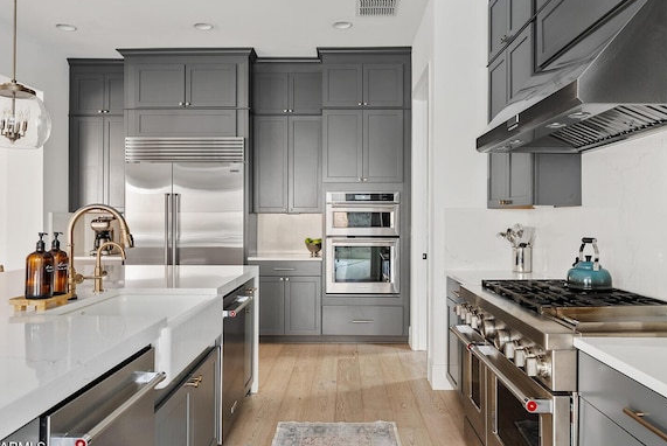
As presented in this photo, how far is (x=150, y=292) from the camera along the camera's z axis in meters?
2.28

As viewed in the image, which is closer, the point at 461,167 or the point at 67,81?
the point at 461,167

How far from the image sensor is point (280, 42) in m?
4.78

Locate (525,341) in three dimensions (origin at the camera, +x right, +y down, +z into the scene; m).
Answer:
(0.69, 0.42, 1.83)

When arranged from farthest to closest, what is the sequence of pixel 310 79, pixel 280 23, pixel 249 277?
pixel 310 79
pixel 280 23
pixel 249 277

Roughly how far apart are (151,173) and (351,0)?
247 cm

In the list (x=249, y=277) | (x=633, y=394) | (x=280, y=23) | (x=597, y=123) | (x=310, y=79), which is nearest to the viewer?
(x=633, y=394)

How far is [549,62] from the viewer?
8.02 feet

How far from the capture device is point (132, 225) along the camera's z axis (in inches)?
195

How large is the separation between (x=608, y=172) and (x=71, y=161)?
16.3 feet

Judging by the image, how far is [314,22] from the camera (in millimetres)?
4310

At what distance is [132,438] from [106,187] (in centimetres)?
444

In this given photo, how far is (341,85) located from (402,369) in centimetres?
272

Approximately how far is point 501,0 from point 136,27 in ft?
9.95

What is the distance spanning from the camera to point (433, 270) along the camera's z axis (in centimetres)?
368

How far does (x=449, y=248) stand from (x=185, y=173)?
2.64 metres

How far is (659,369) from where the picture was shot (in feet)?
3.98

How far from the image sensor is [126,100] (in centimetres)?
500

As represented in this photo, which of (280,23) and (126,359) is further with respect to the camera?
(280,23)

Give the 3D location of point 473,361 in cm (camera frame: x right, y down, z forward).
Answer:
(71, 71, 261)

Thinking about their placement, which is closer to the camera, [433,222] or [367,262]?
[433,222]

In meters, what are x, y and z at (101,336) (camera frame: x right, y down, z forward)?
(-0.61, 0.30, 1.35)

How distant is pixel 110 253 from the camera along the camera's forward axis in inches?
209
